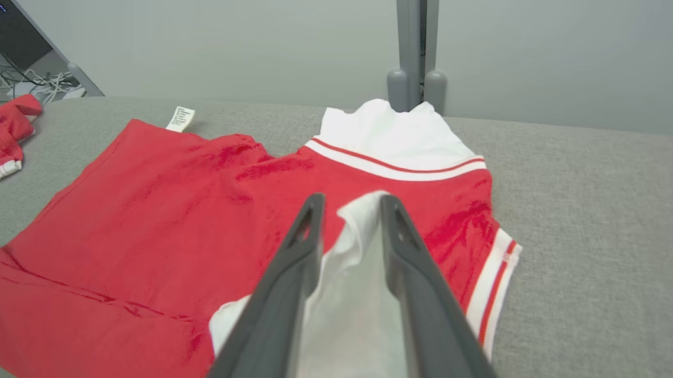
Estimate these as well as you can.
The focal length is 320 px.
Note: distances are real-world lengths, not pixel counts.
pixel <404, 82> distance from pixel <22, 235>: 55.9 centimetres
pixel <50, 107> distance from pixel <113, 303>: 47.1 centimetres
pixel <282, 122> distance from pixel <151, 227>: 16.5 centimetres
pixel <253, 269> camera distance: 21.9 centimetres
